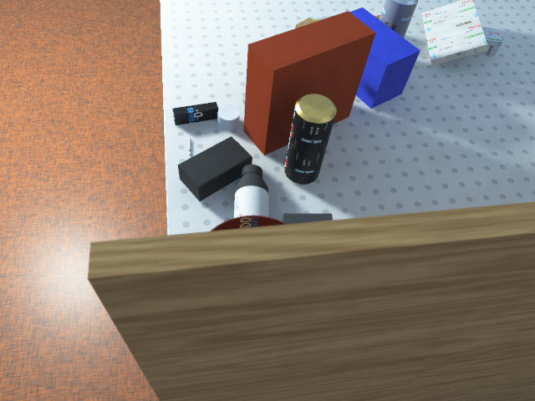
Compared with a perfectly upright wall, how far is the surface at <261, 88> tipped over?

0 degrees

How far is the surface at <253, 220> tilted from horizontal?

87 degrees

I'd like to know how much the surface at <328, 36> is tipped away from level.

0 degrees

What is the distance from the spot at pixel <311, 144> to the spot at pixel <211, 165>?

14.2 centimeters

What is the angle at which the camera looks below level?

54 degrees

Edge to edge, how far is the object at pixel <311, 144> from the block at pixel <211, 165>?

4.9 centimeters

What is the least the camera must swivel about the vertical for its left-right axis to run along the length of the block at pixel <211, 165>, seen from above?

40 degrees

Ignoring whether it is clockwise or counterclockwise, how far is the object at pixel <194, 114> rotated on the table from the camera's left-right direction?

18 degrees

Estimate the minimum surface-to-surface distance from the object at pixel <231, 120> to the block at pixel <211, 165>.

4.4 centimeters

